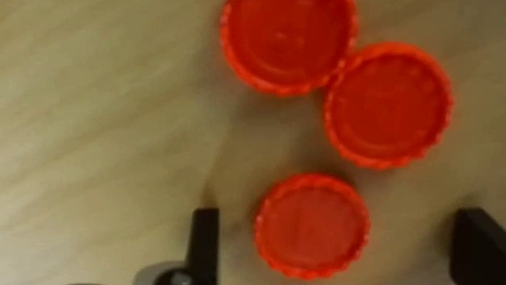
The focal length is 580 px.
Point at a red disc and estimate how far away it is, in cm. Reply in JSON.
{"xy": [290, 7], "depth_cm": 13.4}
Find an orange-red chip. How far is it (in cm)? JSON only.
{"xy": [390, 93], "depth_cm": 14.1}
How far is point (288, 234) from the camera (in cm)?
16.2
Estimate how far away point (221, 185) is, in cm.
16.0
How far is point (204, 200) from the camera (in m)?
0.16
